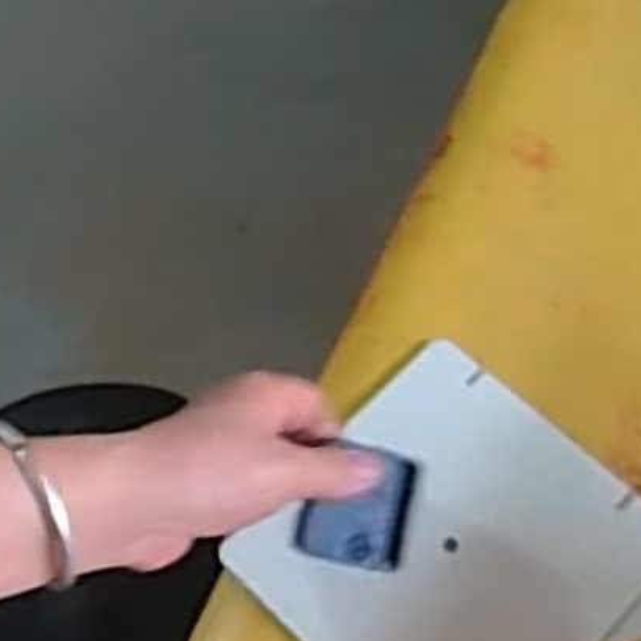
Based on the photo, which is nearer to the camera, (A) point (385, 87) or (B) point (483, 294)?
(B) point (483, 294)

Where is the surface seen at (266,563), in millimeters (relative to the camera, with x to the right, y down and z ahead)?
(-29, 130, 681)

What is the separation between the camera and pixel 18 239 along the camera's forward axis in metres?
1.74

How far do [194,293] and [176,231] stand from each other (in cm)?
11.0

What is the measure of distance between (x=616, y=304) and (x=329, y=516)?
0.26m

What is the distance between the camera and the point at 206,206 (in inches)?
67.74

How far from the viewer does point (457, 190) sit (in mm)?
788

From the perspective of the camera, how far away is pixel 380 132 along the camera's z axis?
1695 millimetres

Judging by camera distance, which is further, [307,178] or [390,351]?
[307,178]

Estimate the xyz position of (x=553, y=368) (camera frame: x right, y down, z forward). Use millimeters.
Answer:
(137, 28, 725)

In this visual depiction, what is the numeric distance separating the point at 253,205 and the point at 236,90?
0.20 metres

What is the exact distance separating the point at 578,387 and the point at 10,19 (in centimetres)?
141.8

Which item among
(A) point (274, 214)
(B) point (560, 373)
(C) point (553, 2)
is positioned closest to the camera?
(B) point (560, 373)

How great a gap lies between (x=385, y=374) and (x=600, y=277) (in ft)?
0.49

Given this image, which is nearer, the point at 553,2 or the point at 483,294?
the point at 483,294

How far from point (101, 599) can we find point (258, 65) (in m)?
1.05

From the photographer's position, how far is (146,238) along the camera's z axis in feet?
5.67

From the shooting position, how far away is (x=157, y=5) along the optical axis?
6.101ft

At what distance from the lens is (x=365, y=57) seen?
1.77 m

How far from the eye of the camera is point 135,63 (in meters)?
1.83

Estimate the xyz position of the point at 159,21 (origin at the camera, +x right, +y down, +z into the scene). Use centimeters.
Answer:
(-24.1, -44.8, 185.0)

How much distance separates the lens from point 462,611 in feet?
2.14

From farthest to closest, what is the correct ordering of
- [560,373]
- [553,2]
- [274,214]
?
[274,214] > [553,2] > [560,373]
